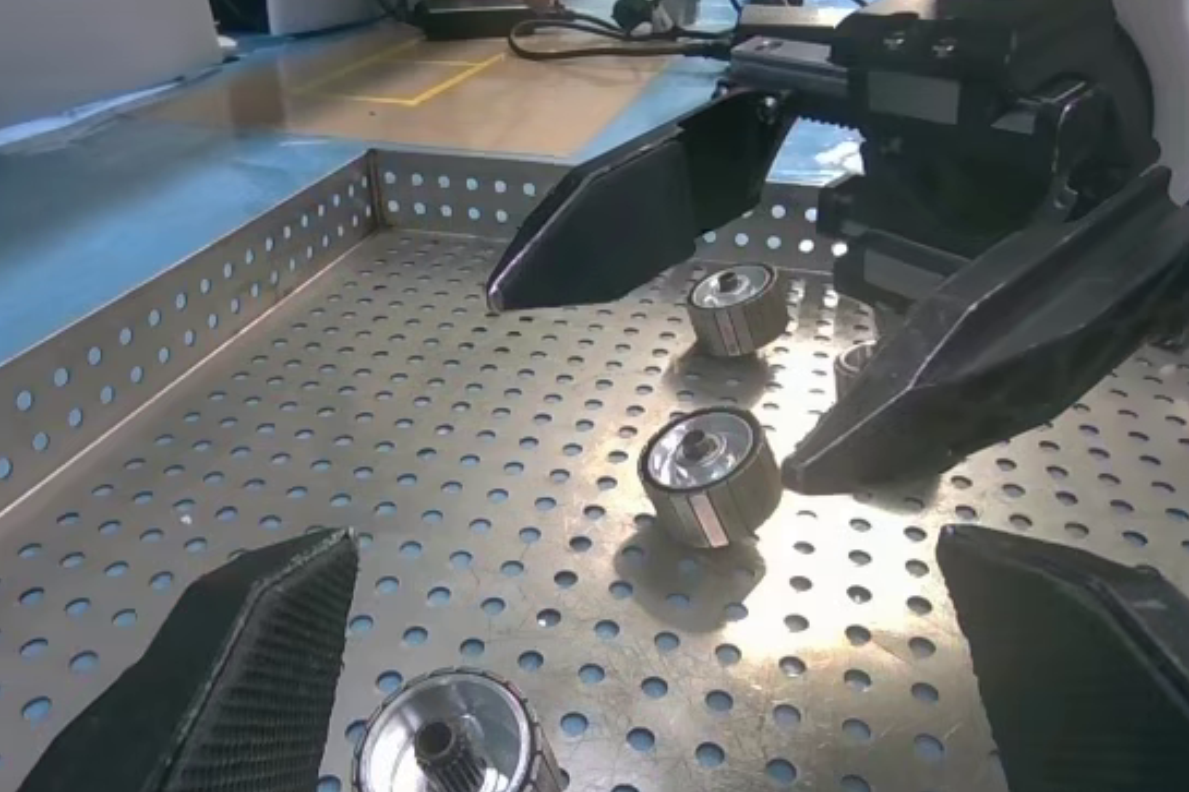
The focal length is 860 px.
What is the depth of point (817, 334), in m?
0.34
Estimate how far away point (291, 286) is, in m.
0.37
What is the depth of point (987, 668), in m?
0.09
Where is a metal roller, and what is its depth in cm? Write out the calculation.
Location: (707, 472)
Edges: (687, 417), (736, 541)
Span in the image = sqrt((736 - 687)**2 + (541 - 417)**2) = 133 px
Actual span ~ 3.7 cm
Distance from the camera = focal length * actual span / span in the image = 860 * 3.7 / 133 = 23.9 cm
